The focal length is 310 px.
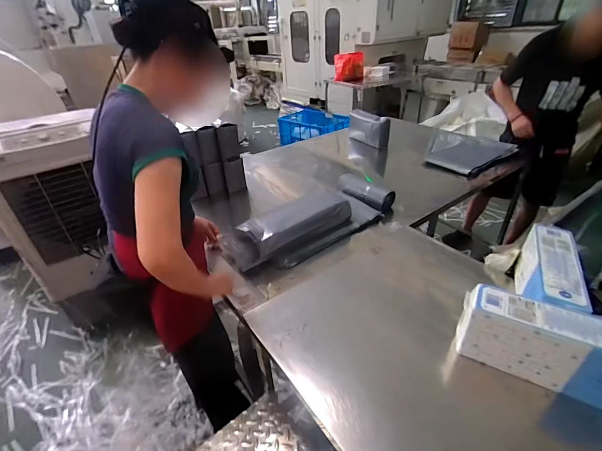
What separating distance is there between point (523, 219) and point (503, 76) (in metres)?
1.040

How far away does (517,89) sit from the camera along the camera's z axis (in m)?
1.752

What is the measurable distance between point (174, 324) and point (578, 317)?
98.1cm

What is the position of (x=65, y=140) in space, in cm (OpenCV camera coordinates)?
(-104.3, -37.8, 139.7)

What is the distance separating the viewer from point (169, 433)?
1342mm

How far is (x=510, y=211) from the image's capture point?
214.1 centimetres

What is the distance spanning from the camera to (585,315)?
64.2 cm

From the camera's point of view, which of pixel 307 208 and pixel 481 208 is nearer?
pixel 307 208

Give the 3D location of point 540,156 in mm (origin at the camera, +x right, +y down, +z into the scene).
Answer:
(1393, -403, 1832)

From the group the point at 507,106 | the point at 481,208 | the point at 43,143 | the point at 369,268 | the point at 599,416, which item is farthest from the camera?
the point at 481,208

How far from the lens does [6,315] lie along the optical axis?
6.424 ft

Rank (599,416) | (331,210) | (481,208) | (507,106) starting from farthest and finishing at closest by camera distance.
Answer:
1. (481,208)
2. (507,106)
3. (331,210)
4. (599,416)

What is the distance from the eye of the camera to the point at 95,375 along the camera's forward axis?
1.614 meters

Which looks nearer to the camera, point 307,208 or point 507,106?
point 307,208

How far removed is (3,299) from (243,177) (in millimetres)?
1889

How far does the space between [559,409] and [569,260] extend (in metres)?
0.350

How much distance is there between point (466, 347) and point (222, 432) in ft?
2.362

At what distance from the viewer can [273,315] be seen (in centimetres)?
86.9

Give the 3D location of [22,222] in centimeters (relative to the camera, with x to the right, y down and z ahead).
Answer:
(-123.5, -1.3, 139.5)

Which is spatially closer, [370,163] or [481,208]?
[370,163]

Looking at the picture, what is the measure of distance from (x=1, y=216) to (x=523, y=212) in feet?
9.860

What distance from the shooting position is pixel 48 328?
1.886 meters

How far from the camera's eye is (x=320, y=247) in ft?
3.798
